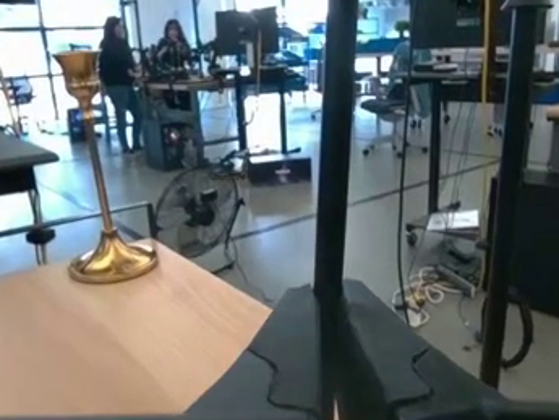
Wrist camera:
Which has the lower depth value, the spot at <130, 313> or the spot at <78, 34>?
spot at <130, 313>
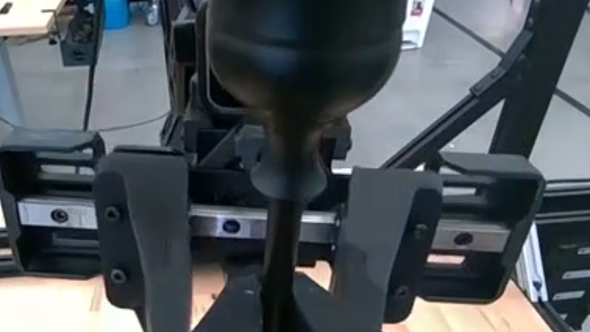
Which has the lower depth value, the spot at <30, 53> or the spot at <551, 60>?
spot at <551, 60>
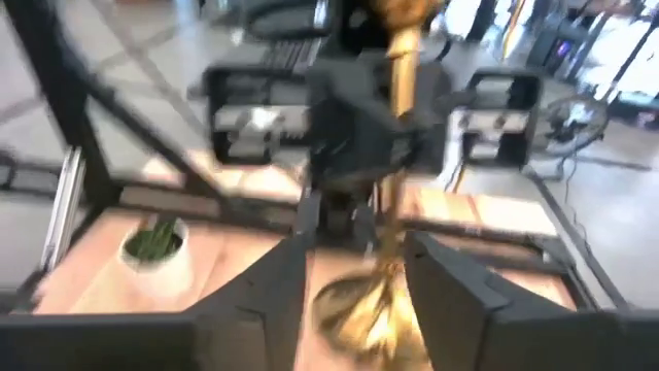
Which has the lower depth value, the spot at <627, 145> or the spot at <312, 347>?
spot at <312, 347>
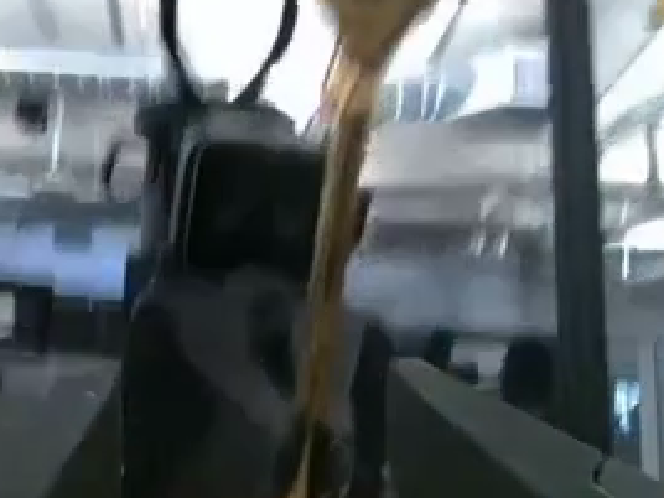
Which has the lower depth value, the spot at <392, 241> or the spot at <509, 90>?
spot at <509, 90>
